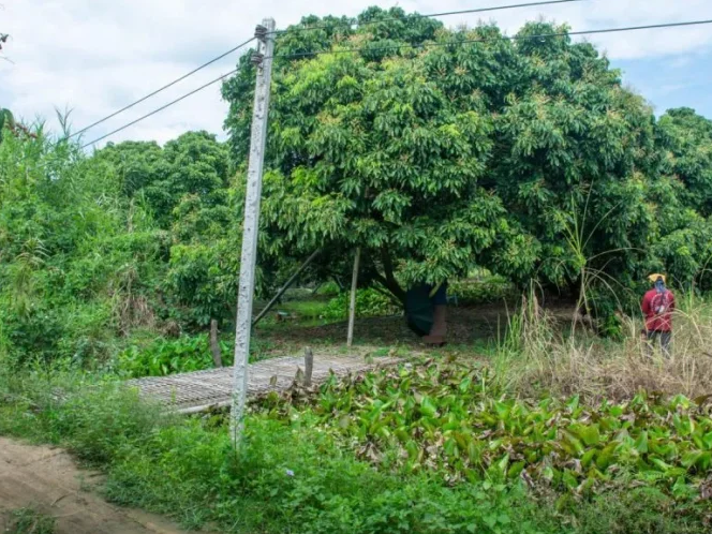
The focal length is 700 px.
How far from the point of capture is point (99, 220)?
12241mm

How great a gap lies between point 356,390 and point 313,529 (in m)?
3.26

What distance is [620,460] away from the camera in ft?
15.3

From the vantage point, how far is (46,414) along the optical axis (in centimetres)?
645

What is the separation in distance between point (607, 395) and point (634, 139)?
5.99 metres

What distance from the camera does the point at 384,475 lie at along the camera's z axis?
15.5ft

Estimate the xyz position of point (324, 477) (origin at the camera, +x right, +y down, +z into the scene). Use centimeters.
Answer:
(-20, 133, 444)

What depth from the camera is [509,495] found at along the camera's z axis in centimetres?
430

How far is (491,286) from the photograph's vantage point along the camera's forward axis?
1707 centimetres

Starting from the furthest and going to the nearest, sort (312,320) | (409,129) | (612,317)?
(312,320) → (612,317) → (409,129)

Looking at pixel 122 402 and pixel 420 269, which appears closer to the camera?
pixel 122 402

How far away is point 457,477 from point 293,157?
7.43m

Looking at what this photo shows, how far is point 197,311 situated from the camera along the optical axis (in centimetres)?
1148

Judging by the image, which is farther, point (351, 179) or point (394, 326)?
point (394, 326)

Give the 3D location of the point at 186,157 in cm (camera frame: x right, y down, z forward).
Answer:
(-444, -287, 1859)

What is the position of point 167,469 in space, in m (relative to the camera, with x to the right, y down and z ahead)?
(-1.33, 1.43, 5.00)

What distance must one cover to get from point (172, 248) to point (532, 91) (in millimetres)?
6444

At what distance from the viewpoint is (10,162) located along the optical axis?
12196 mm

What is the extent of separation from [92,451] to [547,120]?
7.70 metres

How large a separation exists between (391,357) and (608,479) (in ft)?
17.2

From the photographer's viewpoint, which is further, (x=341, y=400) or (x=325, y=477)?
(x=341, y=400)

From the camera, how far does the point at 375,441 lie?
216 inches

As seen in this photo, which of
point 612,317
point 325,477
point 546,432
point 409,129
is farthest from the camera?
point 612,317
